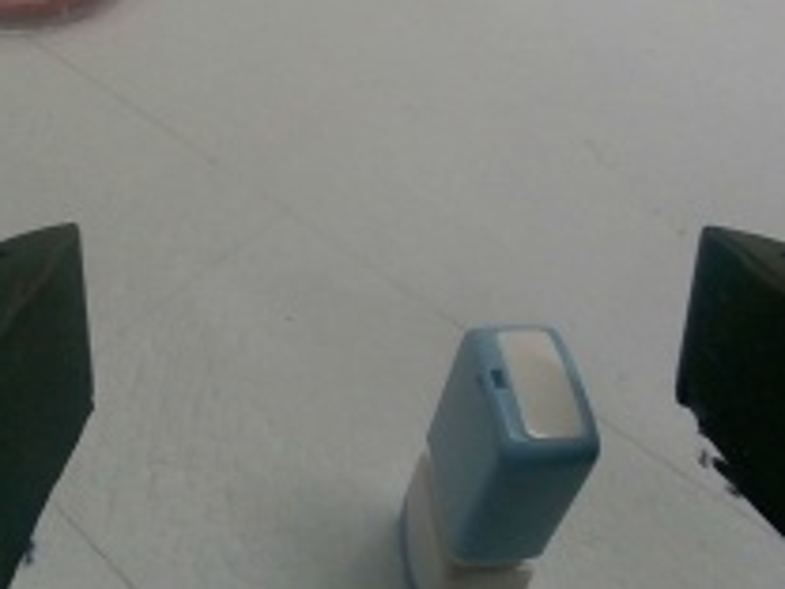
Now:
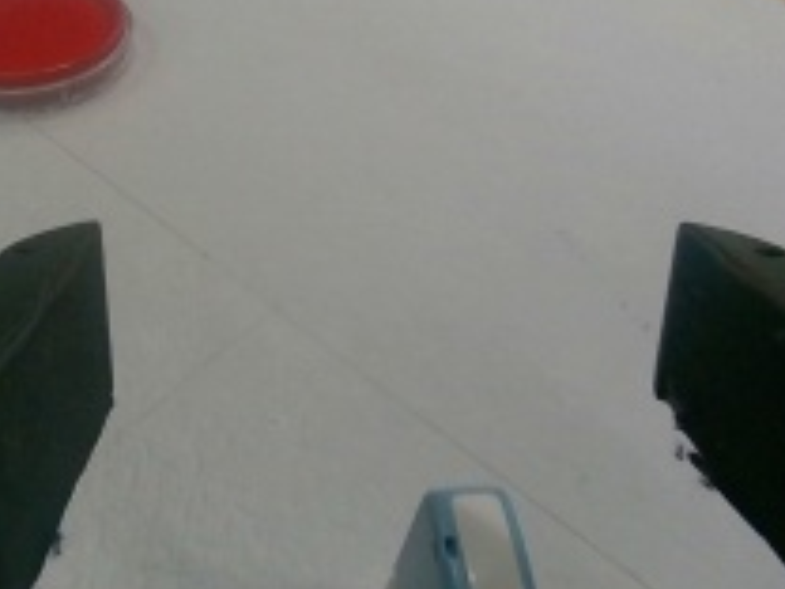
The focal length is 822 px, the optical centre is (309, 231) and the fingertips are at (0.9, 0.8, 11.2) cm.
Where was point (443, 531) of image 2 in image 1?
[487, 365]
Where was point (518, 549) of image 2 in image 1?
[574, 382]
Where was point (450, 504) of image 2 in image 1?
[496, 339]
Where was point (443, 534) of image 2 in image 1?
[488, 367]
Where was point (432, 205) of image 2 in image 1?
[452, 118]
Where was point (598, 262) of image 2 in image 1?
[628, 169]
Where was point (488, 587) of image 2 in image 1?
[542, 418]
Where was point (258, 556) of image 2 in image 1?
[273, 451]
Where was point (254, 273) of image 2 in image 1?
[265, 179]
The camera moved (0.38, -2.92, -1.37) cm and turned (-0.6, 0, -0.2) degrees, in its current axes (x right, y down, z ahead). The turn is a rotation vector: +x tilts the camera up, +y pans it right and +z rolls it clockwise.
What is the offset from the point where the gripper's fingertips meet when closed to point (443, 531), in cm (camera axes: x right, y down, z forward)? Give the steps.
Same point in image 1: (487, 365)
Lens distortion: small
Corrected for the turn = (487, 365) rotated by (0.6, 0, 0.2) degrees = (486, 357)
Parallax in y = 357 - 531 = -174 px
Pixels from centre = 357 - 231 = 126 px
Depth = (focal length * move down - pixels from centre * move ahead) / parallax = (822 * (-2.92) - 126 * (-1.37)) / (-174) = (-2400.24 - (-172.62)) / (-174) = -2227.62 / (-174) = 12.8 cm
Right of the camera = (x - centre x) * depth / focal length = (443 - 309) * 12.8 / 822 = 2.1 cm
Down from the camera = (y - centre y) * depth / focal length = (531 - 231) * 12.8 / 822 = 4.7 cm
Offset = (right, down, depth) - fingertips = (2.1, 4.7, 12.8) - (0.9, 0.8, 11.2) = (1.2, 3.9, 1.6) cm
Between the fingers? no
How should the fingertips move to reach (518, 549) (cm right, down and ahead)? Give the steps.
Same point in image 1: (574, 382)
Lens distortion: small
Corrected for the turn = (574, 382) rotated by (0.6, 0, 0.2) degrees = (573, 374)
Parallax in y = 374 - 549 = -175 px
Pixels from centre = 374 - 231 = 143 px
Depth = (focal length * move down - pixels from centre * move ahead) / parallax = (822 * (-2.92) - 143 * (-1.37)) / (-175) = (-2400.24 - (-195.91)) / (-175) = -2204.33 / (-175) = 12.6 cm
Right of the camera = (x - centre x) * depth / focal length = (518 - 309) * 12.6 / 822 = 3.2 cm
Down from the camera = (y - centre y) * depth / focal length = (549 - 231) * 12.6 / 822 = 4.9 cm
Offset = (right, down, depth) - fingertips = (3.2, 4.9, 12.6) - (0.9, 0.8, 11.2) = (2.3, 4.1, 1.4) cm
Between the fingers? no
